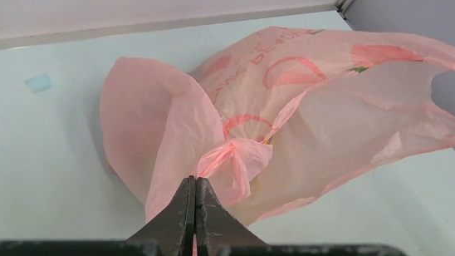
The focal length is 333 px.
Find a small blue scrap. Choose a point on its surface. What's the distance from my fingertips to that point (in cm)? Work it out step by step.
Where the fingertips would meet: at (192, 179), depth ≈ 14.9 cm
Small blue scrap: at (39, 82), depth ≈ 48.3 cm
Forward = object depth − fingertip depth = 48.3 − 14.9 = 33.4 cm
Right of the fingertips ≈ -22.5 cm
Down from the fingertips ≈ -10.1 cm
Straight-line distance = √(forward² + right² + down²) = √(33.4² + (-22.5)² + (-10.1)²) = 41.5 cm
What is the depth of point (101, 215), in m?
0.406
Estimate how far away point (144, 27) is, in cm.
60.0
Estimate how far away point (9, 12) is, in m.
0.475
